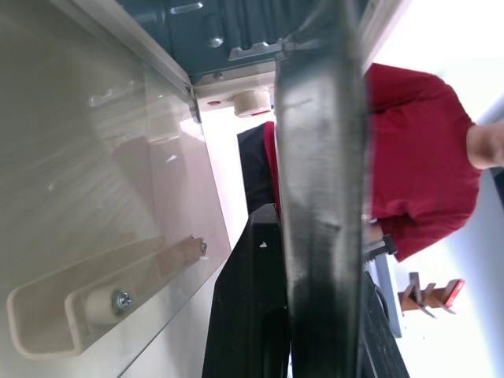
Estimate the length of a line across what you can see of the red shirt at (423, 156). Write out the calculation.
True span ~ 50.8 cm
Edges: (420, 73), (428, 246)
Span in pixels = sqrt((428 - 420)**2 + (246 - 73)**2) = 173 px
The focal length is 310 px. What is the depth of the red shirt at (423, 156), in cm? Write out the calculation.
Distance = focal length * true span / span in pixels = 310 * 50.8 / 173 = 91.0 cm
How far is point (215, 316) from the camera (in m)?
0.062
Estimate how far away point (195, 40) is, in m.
0.271
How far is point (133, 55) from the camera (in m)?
0.215
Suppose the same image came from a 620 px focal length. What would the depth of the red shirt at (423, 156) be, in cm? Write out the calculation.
Distance = focal length * true span / span in pixels = 620 * 50.8 / 173 = 182.1 cm
